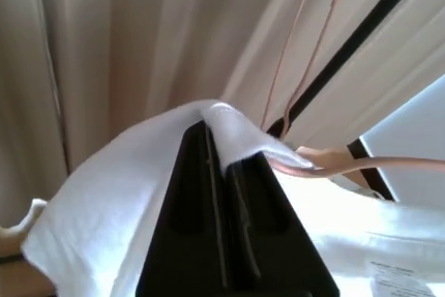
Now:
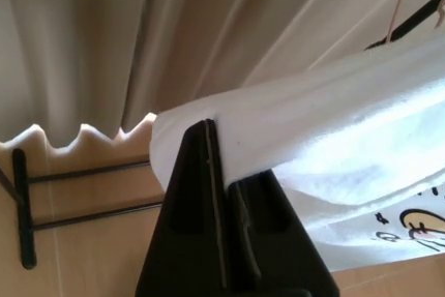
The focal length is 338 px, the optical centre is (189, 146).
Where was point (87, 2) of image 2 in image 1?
[2, 97]
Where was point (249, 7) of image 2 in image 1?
[168, 86]
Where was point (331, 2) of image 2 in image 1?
[247, 74]
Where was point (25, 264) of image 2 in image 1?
out of view
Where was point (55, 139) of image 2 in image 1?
[3, 220]
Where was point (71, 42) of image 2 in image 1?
out of view
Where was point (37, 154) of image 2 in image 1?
out of view
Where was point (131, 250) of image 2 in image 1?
out of view
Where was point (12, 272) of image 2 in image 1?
out of view
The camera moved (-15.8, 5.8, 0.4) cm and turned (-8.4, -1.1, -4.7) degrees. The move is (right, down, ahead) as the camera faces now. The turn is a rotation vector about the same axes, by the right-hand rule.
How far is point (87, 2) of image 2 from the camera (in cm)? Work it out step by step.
In image 1: (2, 97)
Lens distortion: small
With the camera's turn undone = (2, 97) rotated by (8.4, 1.1, 4.7) degrees = (11, 30)
Disparity in x = 11 - 87 = -76 px
Pixels from centre = 11 - 189 = -178 px
Depth = (focal length × move right - pixels from centre × move ahead) / disparity = (338 × (-15.8) - (-178) × 0.4) / (-76) = (-5340.4 - (-71.2)) / (-76) = -5269.2 / (-76) = 69.3 cm
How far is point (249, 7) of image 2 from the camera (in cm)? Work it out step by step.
In image 1: (168, 86)
Lens distortion: small
With the camera's turn undone = (168, 86) rotated by (8.4, 1.1, 4.7) degrees = (181, 32)
Disparity in x = 181 - 249 = -68 px
Pixels from centre = 181 - 189 = -8 px
Depth = (focal length × move right - pixels from centre × move ahead) / disparity = (338 × (-15.8) - (-8) × 0.4) / (-68) = (-5340.4 - (-3.2)) / (-68) = -5337.2 / (-68) = 78.5 cm
